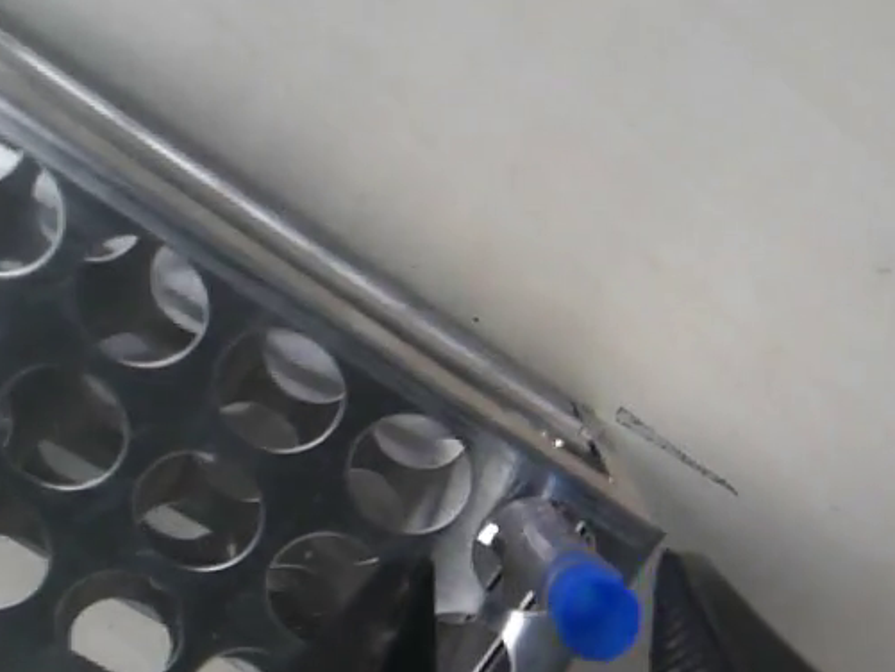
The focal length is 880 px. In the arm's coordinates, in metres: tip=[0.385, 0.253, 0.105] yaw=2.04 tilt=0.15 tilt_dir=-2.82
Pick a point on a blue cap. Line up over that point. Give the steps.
Blue cap: at (597, 608)
Going straight down, the gripper lands at: (544, 590)
Error right in the image ~ 0.007 m
Error up in the image ~ 0.000 m
Image right, in the arm's axes = (cos(yaw), sin(yaw)) = (cos(2.04), sin(2.04)) = (-0.452, 0.892)
Image up, in the arm's axes = (-sin(yaw), cos(yaw)) = (-0.892, -0.452)
Move = error right * image right + error up * image up = 0.007 * (-0.452, 0.892) + 0.000 * (-0.892, -0.452) = (-0.003, 0.006) m
Goal = tip + move = (0.385, 0.253) + (-0.003, 0.006) = (0.382, 0.259) m
Length of the move = sqrt((-0.003)**2 + 0.006**2) = 0.007 m
Lined up already (within 0.02 m)? 0.007 < 0.02, so yes
